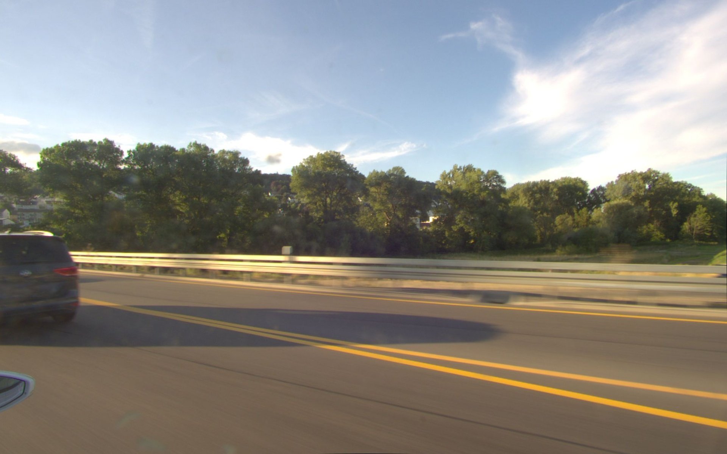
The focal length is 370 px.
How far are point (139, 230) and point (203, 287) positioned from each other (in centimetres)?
7863

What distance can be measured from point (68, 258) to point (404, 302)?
658cm

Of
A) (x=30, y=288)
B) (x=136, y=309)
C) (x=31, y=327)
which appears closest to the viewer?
(x=30, y=288)

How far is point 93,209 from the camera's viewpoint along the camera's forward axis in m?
76.1

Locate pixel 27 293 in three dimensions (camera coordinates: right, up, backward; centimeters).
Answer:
(-498, -85, -550)

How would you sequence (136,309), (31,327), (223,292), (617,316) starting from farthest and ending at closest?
1. (223,292)
2. (136,309)
3. (617,316)
4. (31,327)

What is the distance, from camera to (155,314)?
7.53 metres

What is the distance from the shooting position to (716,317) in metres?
7.29

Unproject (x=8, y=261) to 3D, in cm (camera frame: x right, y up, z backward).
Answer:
(-524, -39, -547)

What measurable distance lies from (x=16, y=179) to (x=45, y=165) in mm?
5828

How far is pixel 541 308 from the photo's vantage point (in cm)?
825

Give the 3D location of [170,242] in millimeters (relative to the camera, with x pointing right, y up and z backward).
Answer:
(-40785, -1686, -78231)

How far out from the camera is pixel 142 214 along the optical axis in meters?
79.9

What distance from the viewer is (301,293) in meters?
10.4

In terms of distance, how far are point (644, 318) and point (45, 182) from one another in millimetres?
103001

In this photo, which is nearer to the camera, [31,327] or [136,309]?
[31,327]

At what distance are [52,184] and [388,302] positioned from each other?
9439 centimetres

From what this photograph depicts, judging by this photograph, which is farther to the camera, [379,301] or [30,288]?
[379,301]

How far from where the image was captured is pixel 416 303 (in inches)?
349

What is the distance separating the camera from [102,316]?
700 centimetres

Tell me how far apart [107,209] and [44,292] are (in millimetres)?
85826

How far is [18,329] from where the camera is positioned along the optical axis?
19.9 feet
